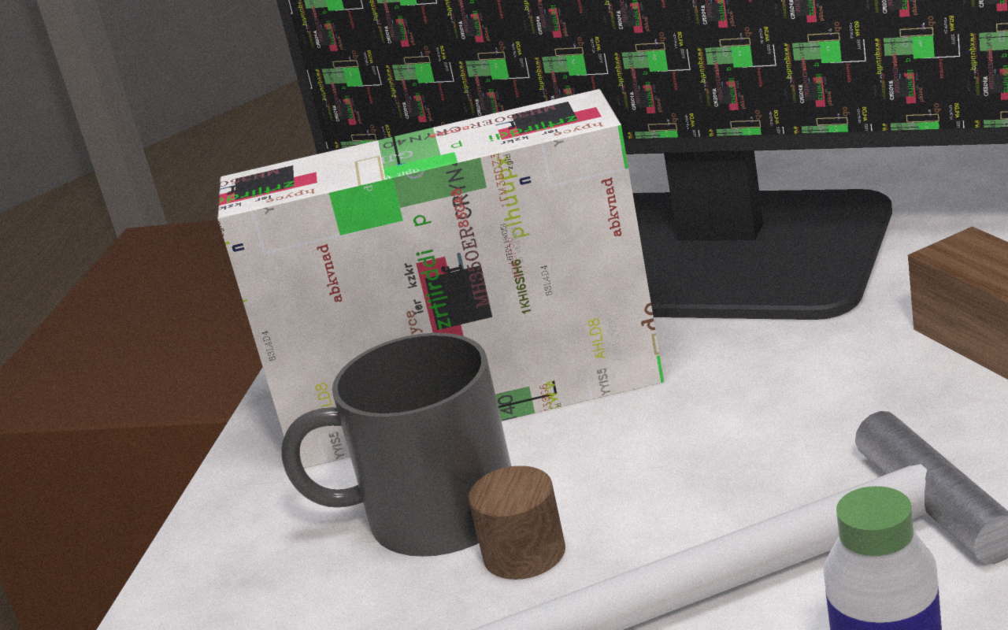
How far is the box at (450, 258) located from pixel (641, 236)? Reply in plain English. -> Roughly 25.0 cm in a straight line.
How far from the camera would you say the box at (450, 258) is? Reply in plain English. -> Roughly 89.8 cm.
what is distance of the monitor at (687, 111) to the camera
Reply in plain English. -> Close to 103.2 cm.
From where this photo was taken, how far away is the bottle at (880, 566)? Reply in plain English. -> Estimated at 63.9 cm.
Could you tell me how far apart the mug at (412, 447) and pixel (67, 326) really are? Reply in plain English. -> I'd say 148.0 cm.
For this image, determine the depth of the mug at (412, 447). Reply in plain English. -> The depth is 81.2 cm.
